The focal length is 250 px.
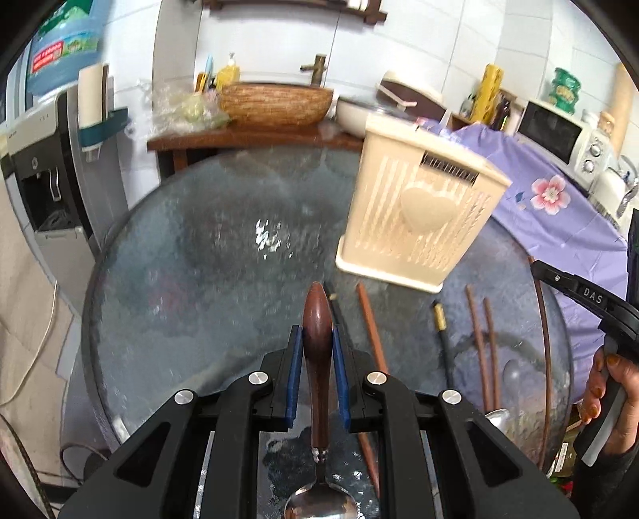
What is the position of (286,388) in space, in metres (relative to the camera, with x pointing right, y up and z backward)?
(-0.011, -0.039, -0.073)

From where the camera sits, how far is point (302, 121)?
66.4 cm

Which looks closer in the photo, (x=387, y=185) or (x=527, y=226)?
(x=387, y=185)

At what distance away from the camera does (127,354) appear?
0.518 feet

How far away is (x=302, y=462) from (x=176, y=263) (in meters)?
0.232

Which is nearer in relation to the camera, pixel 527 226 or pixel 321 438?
pixel 321 438

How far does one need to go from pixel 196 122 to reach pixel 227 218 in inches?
21.30

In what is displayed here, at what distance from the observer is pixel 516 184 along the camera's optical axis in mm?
645

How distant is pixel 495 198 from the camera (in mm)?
175

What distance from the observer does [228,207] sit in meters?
0.330

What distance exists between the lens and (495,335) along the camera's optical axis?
23.7 centimetres

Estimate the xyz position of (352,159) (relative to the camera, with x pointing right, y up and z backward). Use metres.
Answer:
(0.084, 0.272, -0.564)

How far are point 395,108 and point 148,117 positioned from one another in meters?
0.816

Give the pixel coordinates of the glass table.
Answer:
(180,280)

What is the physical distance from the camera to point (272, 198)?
366 millimetres

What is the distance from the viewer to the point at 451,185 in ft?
0.589

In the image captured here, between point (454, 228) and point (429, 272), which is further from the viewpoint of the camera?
point (429, 272)

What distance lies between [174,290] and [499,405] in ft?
1.159

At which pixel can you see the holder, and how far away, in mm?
(419, 216), 208 mm
